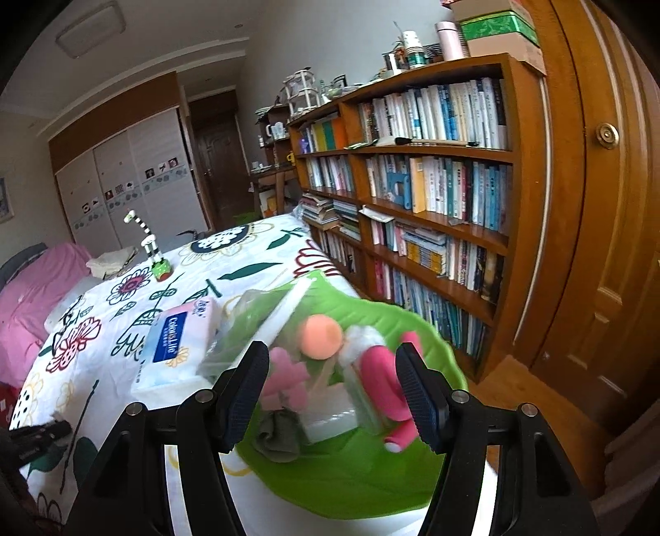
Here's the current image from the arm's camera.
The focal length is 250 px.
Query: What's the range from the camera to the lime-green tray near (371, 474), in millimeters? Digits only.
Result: 129
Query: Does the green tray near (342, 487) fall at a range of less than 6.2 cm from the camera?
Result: No
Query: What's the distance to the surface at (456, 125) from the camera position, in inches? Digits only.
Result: 23.9
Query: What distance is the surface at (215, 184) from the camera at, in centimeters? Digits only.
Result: 465.0
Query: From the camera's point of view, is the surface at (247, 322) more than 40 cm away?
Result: No
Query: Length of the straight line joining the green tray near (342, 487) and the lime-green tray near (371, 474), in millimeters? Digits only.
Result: 21
